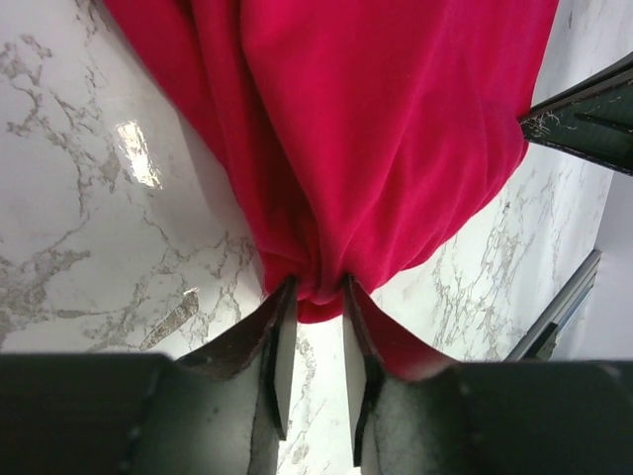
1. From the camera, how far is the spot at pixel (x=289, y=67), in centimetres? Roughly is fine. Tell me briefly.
It's about 13 centimetres away.
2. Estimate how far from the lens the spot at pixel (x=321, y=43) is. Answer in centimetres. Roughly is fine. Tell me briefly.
Roughly 13 centimetres.
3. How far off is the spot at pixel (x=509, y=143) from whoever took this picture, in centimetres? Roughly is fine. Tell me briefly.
Maybe 24 centimetres.
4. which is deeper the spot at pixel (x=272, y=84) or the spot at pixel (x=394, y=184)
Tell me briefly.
The spot at pixel (x=394, y=184) is further.
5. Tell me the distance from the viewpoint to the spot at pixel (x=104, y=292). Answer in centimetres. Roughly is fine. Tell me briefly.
Maybe 12 centimetres.
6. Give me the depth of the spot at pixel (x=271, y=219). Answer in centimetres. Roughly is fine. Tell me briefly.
About 15 centimetres from the camera.
